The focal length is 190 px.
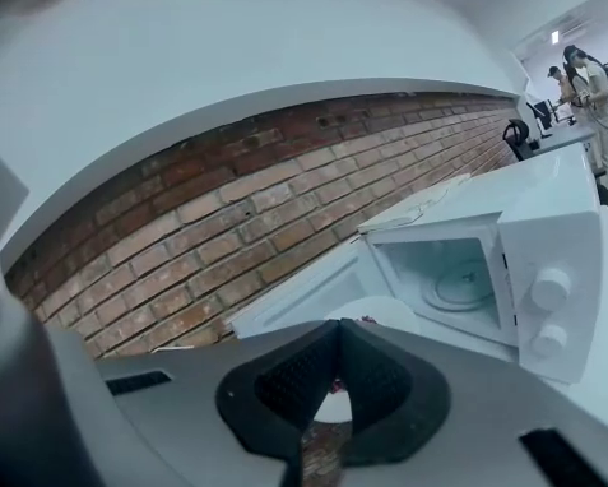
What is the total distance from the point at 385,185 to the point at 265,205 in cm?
41.9

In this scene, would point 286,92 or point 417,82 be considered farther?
point 417,82

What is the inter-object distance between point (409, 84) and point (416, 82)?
1.20 inches

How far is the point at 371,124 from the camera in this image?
0.625 metres

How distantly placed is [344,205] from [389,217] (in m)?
0.229

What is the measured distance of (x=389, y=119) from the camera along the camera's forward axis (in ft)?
2.119

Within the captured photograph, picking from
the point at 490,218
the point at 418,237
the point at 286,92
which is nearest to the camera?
the point at 490,218

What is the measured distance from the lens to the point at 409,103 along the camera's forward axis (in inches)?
26.80

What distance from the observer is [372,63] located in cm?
47.5

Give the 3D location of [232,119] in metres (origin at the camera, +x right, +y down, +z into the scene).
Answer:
(-0.209, -0.334, 0.470)

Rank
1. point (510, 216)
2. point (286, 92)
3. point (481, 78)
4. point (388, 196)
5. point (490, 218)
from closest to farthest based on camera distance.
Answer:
point (510, 216)
point (490, 218)
point (286, 92)
point (388, 196)
point (481, 78)

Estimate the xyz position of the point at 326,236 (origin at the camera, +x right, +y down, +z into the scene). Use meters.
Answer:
(0.067, -0.020, 0.568)

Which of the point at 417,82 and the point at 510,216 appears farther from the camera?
the point at 417,82

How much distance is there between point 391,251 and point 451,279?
0.572ft

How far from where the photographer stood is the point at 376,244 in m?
0.463

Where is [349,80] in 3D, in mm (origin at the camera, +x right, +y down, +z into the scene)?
(121, -501, 465)

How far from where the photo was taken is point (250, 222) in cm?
52.4

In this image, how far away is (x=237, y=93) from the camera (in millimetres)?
384

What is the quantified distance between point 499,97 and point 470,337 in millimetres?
2548

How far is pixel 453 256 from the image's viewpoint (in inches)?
18.47

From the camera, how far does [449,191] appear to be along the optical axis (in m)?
0.320

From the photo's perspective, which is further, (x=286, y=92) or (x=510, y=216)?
(x=286, y=92)

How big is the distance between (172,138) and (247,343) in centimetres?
54.8
